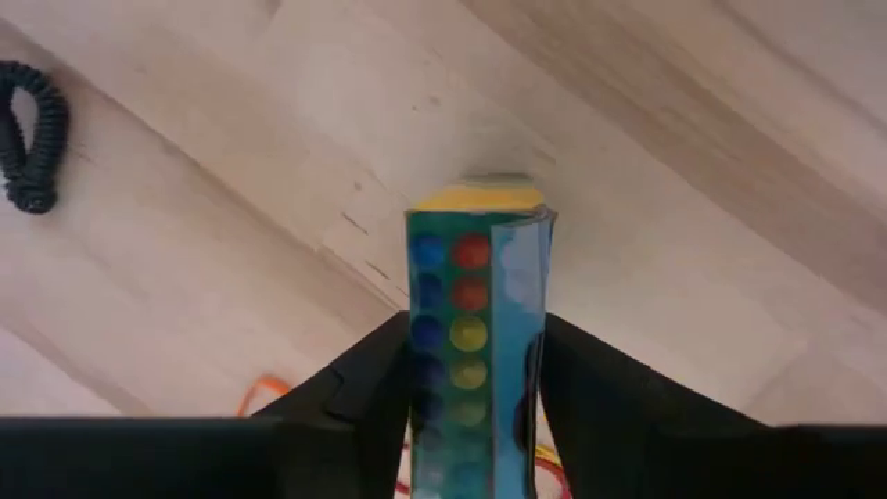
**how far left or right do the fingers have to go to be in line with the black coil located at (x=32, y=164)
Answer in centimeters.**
Close to 19.1 centimeters to the left.

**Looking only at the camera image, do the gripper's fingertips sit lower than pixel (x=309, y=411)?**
Nope.

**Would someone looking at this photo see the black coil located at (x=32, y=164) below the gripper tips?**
Nope.

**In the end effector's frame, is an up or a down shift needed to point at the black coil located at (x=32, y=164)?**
Shift up.

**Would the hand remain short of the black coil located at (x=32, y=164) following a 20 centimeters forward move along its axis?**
Nope.

